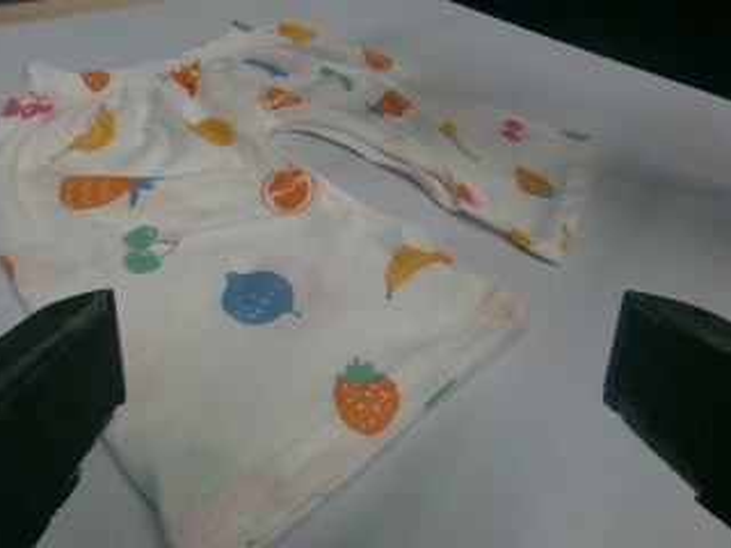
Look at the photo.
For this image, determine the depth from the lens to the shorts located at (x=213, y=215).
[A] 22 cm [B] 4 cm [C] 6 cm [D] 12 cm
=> [A] 22 cm
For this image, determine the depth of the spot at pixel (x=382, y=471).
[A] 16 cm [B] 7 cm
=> [A] 16 cm
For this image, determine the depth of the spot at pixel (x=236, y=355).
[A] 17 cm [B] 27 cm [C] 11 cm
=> [A] 17 cm
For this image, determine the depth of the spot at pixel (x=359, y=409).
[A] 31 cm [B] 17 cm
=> [B] 17 cm
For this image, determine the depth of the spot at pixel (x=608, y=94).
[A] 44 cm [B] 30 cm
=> [A] 44 cm
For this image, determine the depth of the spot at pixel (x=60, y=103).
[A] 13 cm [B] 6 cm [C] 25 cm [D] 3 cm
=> [C] 25 cm
